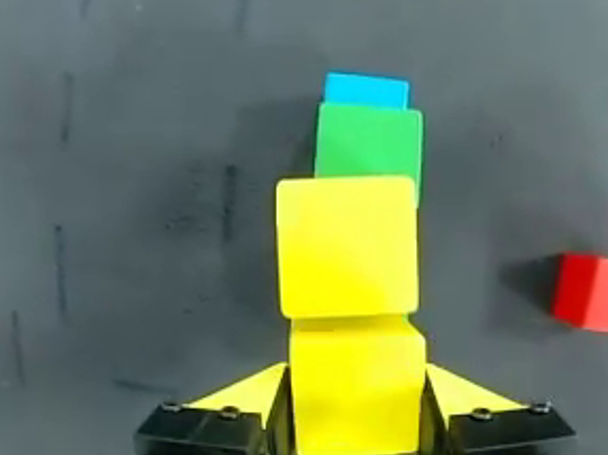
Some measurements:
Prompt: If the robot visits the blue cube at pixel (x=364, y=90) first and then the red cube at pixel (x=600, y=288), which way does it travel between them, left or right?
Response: right

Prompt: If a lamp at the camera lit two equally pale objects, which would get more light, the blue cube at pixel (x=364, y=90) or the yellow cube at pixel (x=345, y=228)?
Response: the yellow cube

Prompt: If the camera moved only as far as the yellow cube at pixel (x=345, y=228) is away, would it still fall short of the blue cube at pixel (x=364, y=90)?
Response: yes

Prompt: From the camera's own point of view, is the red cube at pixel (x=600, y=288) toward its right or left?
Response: right

